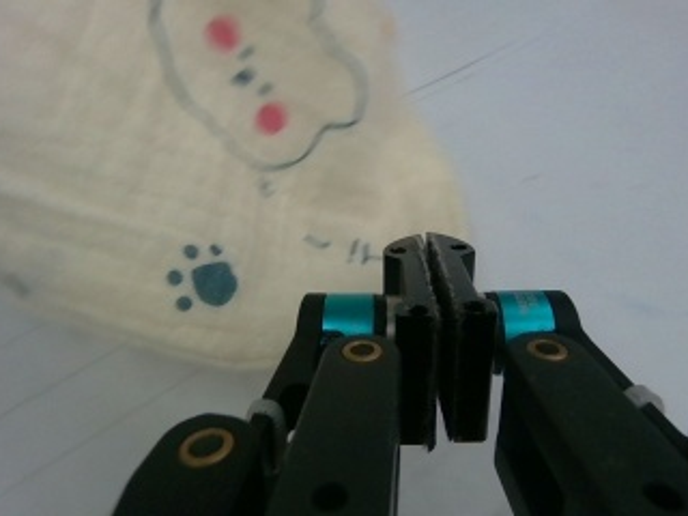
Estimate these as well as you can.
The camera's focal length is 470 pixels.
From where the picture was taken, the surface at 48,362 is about 13.7 cm away.
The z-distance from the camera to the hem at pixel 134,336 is 14.0 cm.
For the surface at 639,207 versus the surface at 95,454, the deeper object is the surface at 639,207.
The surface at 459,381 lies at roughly 7.8 cm from the camera.
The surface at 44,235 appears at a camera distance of 15.4 cm.
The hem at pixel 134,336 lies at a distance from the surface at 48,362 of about 2.4 cm.
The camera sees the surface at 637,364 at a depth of 13.1 cm.
